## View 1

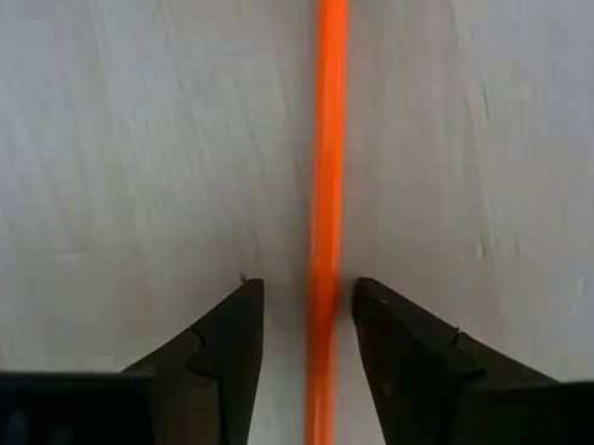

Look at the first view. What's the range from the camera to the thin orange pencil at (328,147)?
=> 100 mm
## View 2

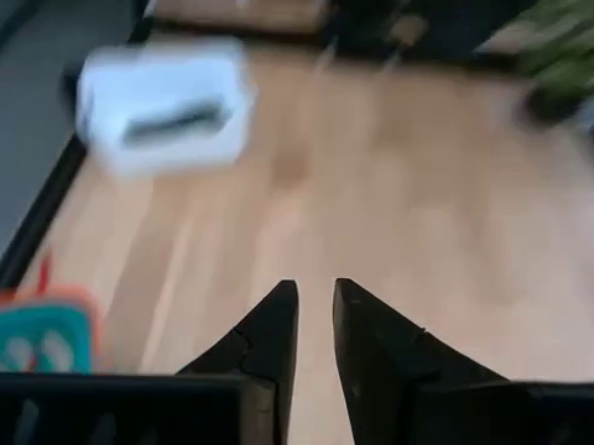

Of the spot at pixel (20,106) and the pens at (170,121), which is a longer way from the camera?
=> the spot at pixel (20,106)
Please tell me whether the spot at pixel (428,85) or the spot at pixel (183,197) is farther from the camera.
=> the spot at pixel (428,85)
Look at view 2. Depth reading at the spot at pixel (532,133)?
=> 614 mm
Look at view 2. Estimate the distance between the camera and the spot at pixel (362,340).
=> 78 mm
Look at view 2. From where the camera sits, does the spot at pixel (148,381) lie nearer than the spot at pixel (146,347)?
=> yes
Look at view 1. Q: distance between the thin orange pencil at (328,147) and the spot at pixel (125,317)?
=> 69 mm
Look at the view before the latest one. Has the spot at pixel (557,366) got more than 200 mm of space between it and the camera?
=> no
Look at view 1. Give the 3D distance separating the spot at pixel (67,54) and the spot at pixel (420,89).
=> 89 mm
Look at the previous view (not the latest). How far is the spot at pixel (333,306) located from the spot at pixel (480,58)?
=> 71 mm
